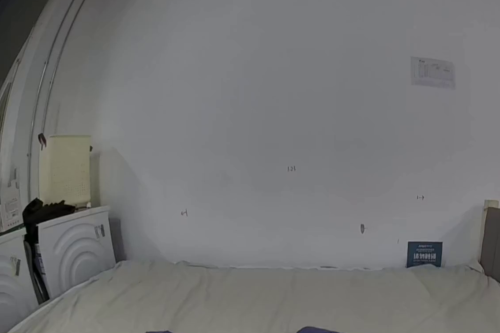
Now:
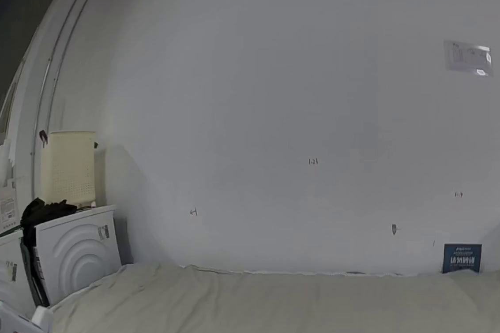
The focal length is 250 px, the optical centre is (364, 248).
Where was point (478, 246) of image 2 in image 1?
[439, 244]
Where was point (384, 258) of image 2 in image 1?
[353, 254]
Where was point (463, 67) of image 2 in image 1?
[428, 82]
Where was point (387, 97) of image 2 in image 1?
[357, 111]
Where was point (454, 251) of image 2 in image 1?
[417, 248]
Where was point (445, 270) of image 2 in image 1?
[409, 265]
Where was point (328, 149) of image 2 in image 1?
[304, 158]
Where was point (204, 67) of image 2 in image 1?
[194, 79]
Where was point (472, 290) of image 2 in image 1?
[429, 282]
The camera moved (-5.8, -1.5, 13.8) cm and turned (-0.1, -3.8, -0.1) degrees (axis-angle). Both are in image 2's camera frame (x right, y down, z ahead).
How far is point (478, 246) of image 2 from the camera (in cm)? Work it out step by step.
Same point in image 1: (439, 244)
Lens distortion: too large to triangulate
Depth ≈ 105.7 cm
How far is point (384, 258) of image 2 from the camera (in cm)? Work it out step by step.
Same point in image 1: (353, 254)
Lens distortion: small
Without the rotation = (353, 254) rotated by (0.1, 3.8, 0.1) degrees = (370, 254)
Disparity in x = 370 - 384 = -14 px
Pixels from centre = 370 - 364 = 6 px
Depth = (focal length · move right - pixels from centre · move ahead) / disparity = (250 · (-5.8) - 6 · 13.8) / (-14) = (-1450 - 82.8) / (-14) = -1532.8 / (-14) = 109.5 cm
